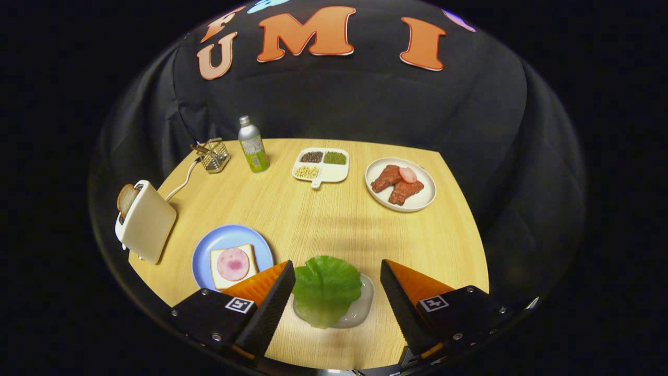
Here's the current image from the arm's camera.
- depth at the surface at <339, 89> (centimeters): 49.8
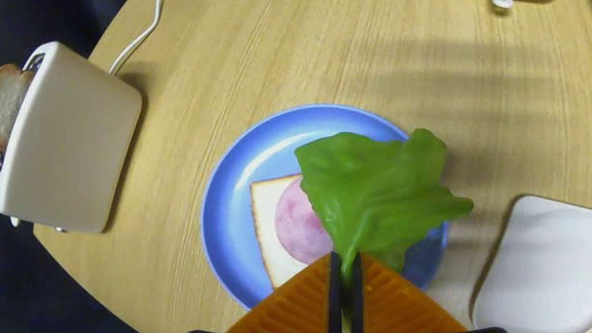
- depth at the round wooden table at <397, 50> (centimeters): 29.1
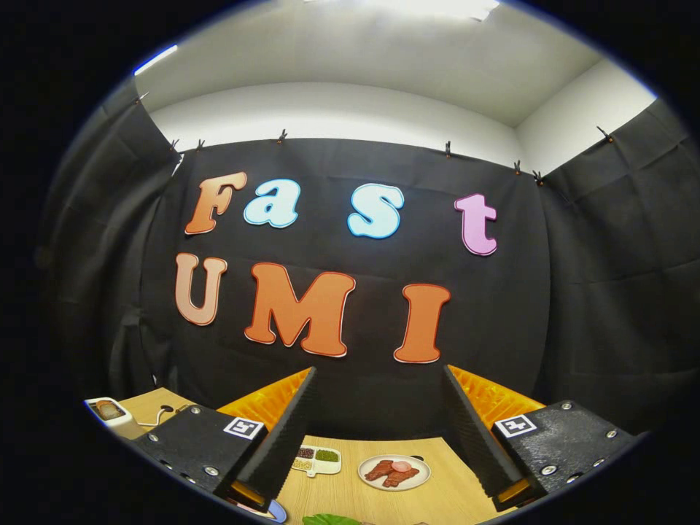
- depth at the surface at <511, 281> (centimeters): 74.5
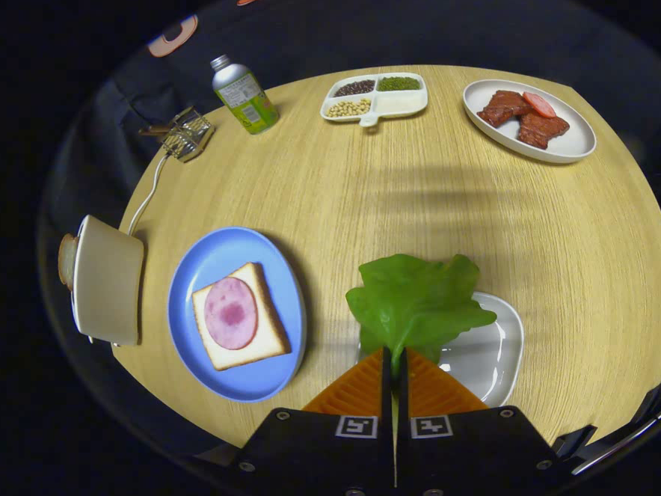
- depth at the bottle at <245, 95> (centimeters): 30.1
